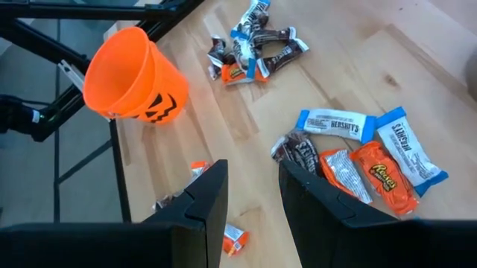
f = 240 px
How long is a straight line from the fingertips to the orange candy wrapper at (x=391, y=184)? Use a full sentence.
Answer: The distance separating the orange candy wrapper at (x=391, y=184) from the fingertips is 0.206 metres.
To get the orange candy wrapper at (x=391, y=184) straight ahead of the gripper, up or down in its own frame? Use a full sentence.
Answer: For pointing at the orange candy wrapper at (x=391, y=184), the required vertical shift in the gripper's frame is down.
